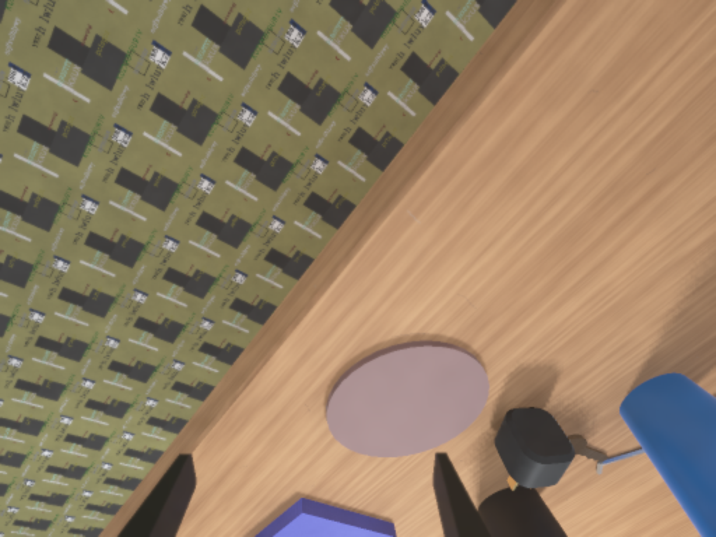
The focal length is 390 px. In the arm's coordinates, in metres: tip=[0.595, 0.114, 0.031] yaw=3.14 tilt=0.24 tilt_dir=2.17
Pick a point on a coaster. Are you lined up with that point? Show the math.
Coaster: at (407, 399)
Where the gripper would land: (305, 318)
Error right in the image ≈ 0.051 m
Error up in the image ≈ -0.058 m
Image right, in the arm's axes = (cos(yaw), sin(yaw)) = (cos(3.14), sin(3.14)) = (-1.000, 0.002)
Image up, in the arm's axes = (-sin(yaw), cos(yaw)) = (-0.002, -1.000)
Move = error right × image right + error up × image up = 0.051 × (-1.000, 0.002) + (-0.058) × (-0.002, -1.000) = (-0.051, 0.058) m
Target = tip + move = (0.595, 0.114) + (-0.051, 0.058) = (0.544, 0.172) m
Distance to move = √((-0.051)² + 0.058²) = 0.077 m
Lined up (within 0.02 m)? 0.077 ≥ 0.02, so no
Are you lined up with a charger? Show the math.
Charger: at (533, 448)
Where the gripper would land: (305, 318)
Error right in the image ≈ 0.115 m
Error up in the image ≈ -0.080 m
Image right, in the arm's axes = (cos(yaw), sin(yaw)) = (cos(3.14), sin(3.14)) = (-1.000, 0.002)
Image up, in the arm's axes = (-sin(yaw), cos(yaw)) = (-0.002, -1.000)
Move = error right × image right + error up × image up = 0.115 × (-1.000, 0.002) + (-0.080) × (-0.002, -1.000) = (-0.115, 0.080) m
Target = tip + move = (0.595, 0.114) + (-0.115, 0.080) = (0.480, 0.194) m
Distance to move = √((-0.115)² + 0.080²) = 0.140 m
Lined up (within 0.02 m)? 0.140 ≥ 0.02, so no
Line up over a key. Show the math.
Key: at (585, 449)
Where the gripper would land: (305, 318)
Error right in the image ≈ 0.183 m
Error up in the image ≈ -0.135 m
Image right, in the arm's axes = (cos(yaw), sin(yaw)) = (cos(3.14), sin(3.14)) = (-1.000, 0.002)
Image up, in the arm's axes = (-sin(yaw), cos(yaw)) = (-0.002, -1.000)
Move = error right × image right + error up × image up = 0.183 × (-1.000, 0.002) + (-0.135) × (-0.002, -1.000) = (-0.183, 0.135) m
Target = tip + move = (0.595, 0.114) + (-0.183, 0.135) = (0.412, 0.249) m
Distance to move = √((-0.183)² + 0.135²) = 0.227 m
Lined up before moving (within 0.02 m)? 0.227 ≥ 0.02, so no
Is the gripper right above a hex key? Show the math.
Hex key: at (618, 457)
Where the gripper would land: (305, 318)
Error right in the image ≈ 0.216 m
Error up in the image ≈ -0.152 m
Image right, in the arm's axes = (cos(yaw), sin(yaw)) = (cos(3.14), sin(3.14)) = (-1.000, 0.002)
Image up, in the arm's axes = (-sin(yaw), cos(yaw)) = (-0.002, -1.000)
Move = error right × image right + error up × image up = 0.216 × (-1.000, 0.002) + (-0.152) × (-0.002, -1.000) = (-0.216, 0.152) m
Target = tip + move = (0.595, 0.114) + (-0.216, 0.152) = (0.379, 0.266) m
Distance to move = √((-0.216)² + 0.152²) = 0.264 m
Lined up (within 0.02 m)? 0.264 ≥ 0.02, so no
